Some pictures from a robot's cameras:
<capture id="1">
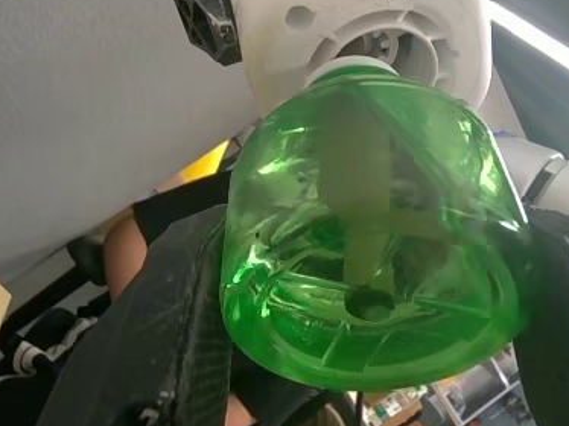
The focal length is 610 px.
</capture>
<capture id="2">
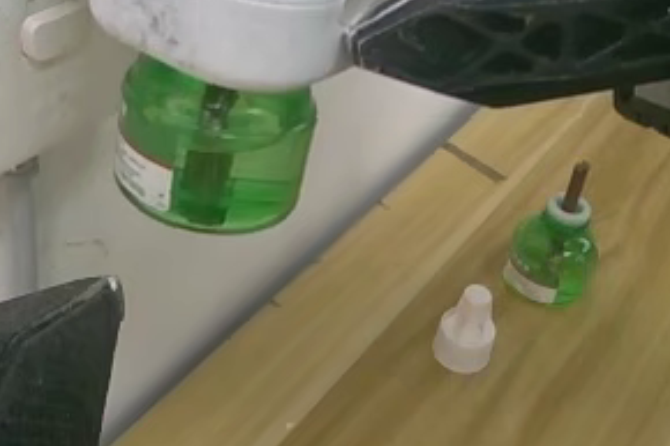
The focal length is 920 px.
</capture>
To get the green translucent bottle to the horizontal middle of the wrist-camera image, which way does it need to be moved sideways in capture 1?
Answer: left
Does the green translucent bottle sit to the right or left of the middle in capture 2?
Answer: left
